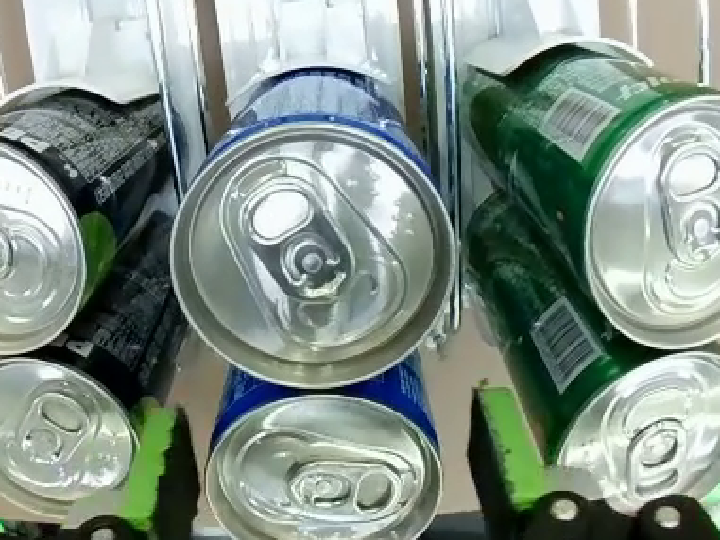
What depth would a depth sensor at the camera report for the blue can at (327, 486)? roughly 143 mm
What depth would a depth sensor at the camera report for the black can at (44, 433)? roughly 156 mm
What depth would a depth sensor at the camera report for the green can at (658, 433)? roughly 140 mm
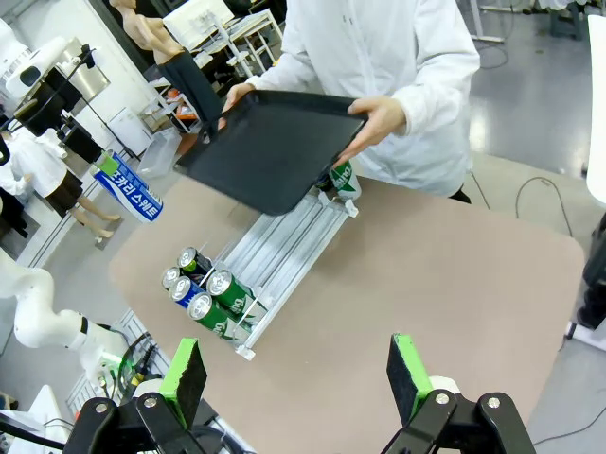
What depth would a depth sensor at the camera report for the rack at (285, 261)? roughly 726 mm
What depth would a depth sensor at the camera report for the point at (407, 325)? roughly 542 mm
What depth would a depth sensor at the camera report for the point at (58, 227)? roughly 3570 mm
